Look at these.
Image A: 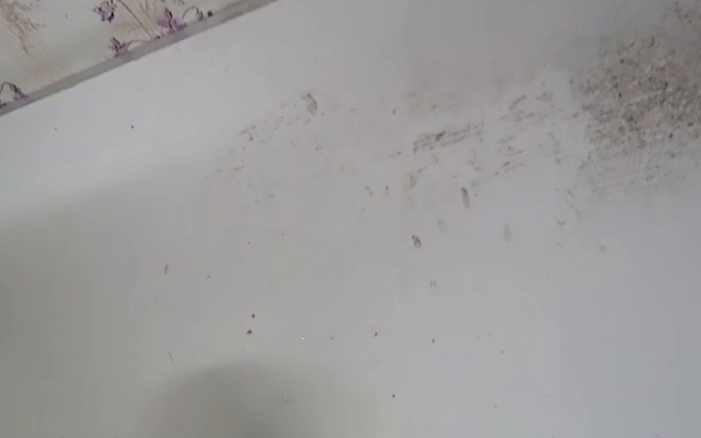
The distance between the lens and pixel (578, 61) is 41.2cm.
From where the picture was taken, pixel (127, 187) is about 48.1cm away.
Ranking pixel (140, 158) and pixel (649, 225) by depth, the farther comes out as pixel (140, 158).
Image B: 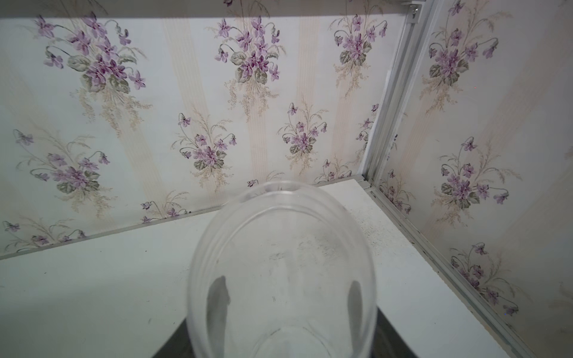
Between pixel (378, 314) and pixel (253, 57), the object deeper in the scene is pixel (253, 57).
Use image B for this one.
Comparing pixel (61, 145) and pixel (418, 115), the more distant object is pixel (418, 115).
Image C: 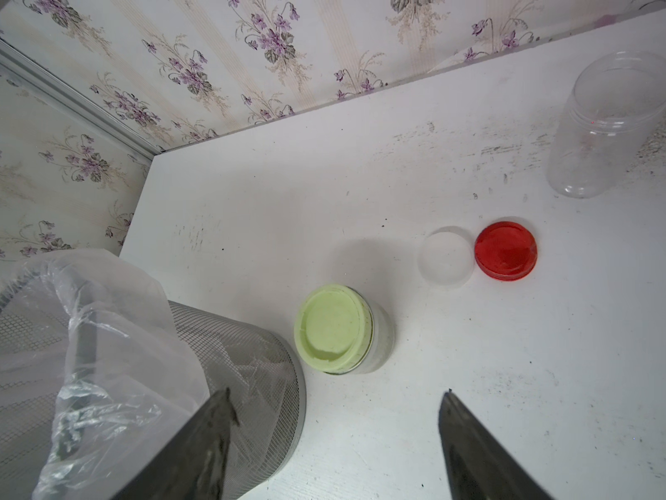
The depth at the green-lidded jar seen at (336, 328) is 28.0cm.
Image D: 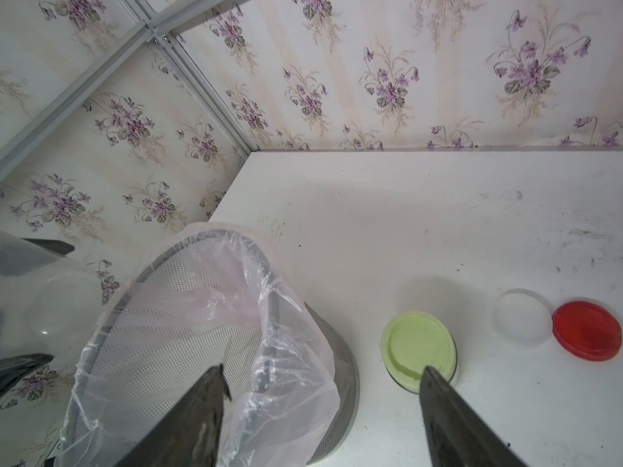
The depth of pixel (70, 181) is 59.1cm.
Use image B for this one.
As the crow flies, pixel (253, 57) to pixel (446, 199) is 48.1cm.
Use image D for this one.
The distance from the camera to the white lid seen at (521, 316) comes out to 34.2cm.
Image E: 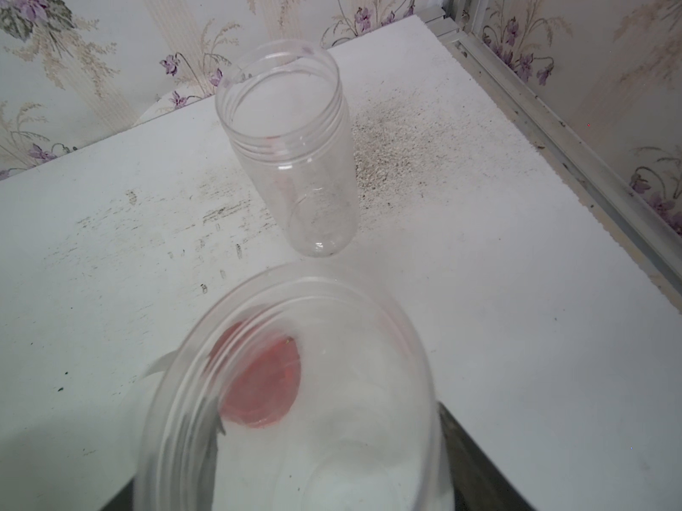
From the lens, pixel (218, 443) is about 7.9cm away.
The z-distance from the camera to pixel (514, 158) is 25.3cm.
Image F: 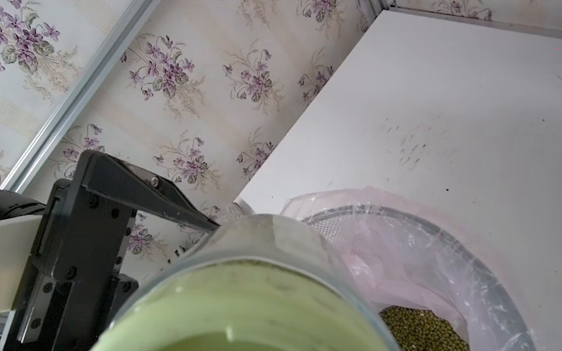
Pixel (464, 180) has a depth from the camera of 52.7cm.
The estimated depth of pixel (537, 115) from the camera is 51.9cm.
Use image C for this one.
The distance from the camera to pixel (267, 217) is 51.6cm.
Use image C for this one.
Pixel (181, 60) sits 55.2cm from the camera.
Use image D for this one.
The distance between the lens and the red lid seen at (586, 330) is 30.6cm.
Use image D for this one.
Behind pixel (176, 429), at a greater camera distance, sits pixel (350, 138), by 62.8cm.
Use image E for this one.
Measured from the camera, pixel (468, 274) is 21.6cm away.
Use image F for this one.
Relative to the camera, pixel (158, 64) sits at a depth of 61.1cm.
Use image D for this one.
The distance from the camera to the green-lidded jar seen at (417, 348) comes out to 29.7cm.
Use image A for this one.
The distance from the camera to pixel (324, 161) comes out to 43.8cm.
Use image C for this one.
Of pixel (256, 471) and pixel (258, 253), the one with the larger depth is pixel (258, 253).
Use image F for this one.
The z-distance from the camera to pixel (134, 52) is 57.8cm.
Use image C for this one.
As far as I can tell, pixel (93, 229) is 70.2cm from the camera.
